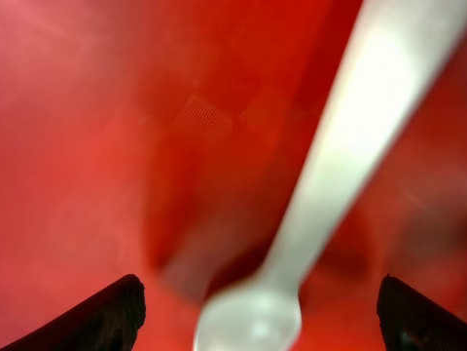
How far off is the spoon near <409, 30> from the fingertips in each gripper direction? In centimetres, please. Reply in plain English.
To land the fingertips on the spoon near <409, 30>, translate the gripper 3.0 cm right, 7.1 cm up and 0.3 cm back.

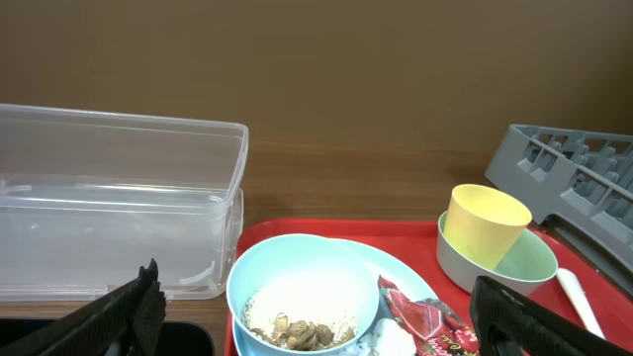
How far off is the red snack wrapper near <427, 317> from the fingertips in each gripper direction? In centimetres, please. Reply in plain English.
To land the fingertips on the red snack wrapper near <427, 317>, translate the gripper 9.7 cm right, 15.9 cm down and 12.6 cm forward.

